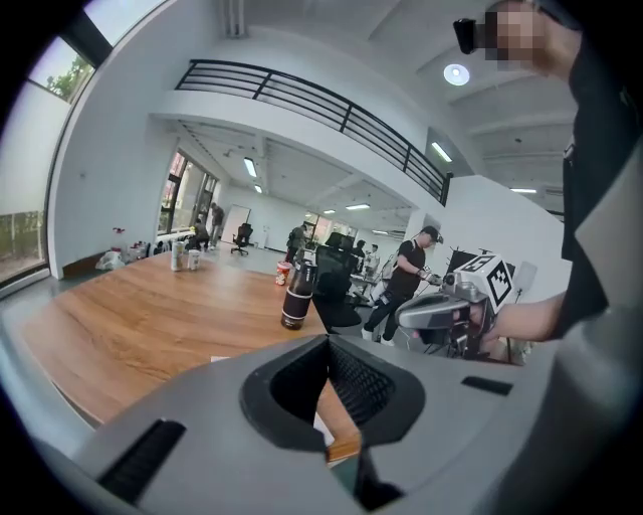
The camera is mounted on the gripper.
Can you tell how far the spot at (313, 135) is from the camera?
About 189.3cm
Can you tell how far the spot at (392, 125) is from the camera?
About 245.8cm
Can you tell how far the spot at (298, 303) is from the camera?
About 49.7cm
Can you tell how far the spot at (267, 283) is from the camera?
About 87.8cm
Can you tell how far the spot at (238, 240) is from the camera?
About 475.3cm
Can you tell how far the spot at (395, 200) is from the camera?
About 358.4cm
